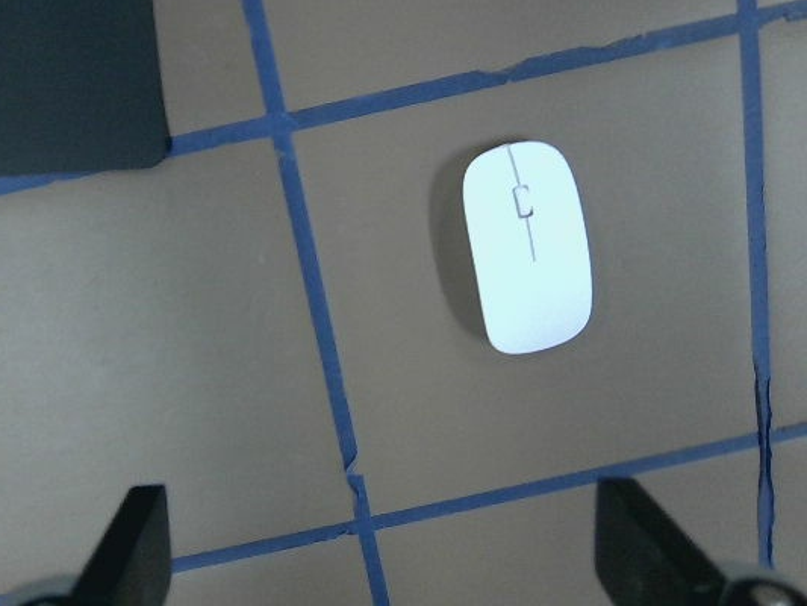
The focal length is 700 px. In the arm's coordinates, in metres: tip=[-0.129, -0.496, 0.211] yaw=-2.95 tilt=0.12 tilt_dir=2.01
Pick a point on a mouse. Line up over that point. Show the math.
Mouse: at (523, 203)
Going straight down, the gripper lands at: (336, 265)
Error right in the image ~ 0.092 m
Error up in the image ~ 0.034 m
Image right, in the arm's axes = (cos(yaw), sin(yaw)) = (cos(-2.95), sin(-2.95)) = (-0.982, -0.190)
Image up, in the arm's axes = (-sin(yaw), cos(yaw)) = (0.190, -0.982)
Move = error right * image right + error up * image up = 0.092 * (-0.982, -0.190) + 0.034 * (0.190, -0.982) = (-0.084, -0.051) m
Target = tip + move = (-0.129, -0.496) + (-0.084, -0.051) = (-0.213, -0.547) m
Distance to move = sqrt((-0.084)**2 + (-0.051)**2) = 0.098 m
Lined up before moving (within 0.02 m)? 0.098 >= 0.02, so no
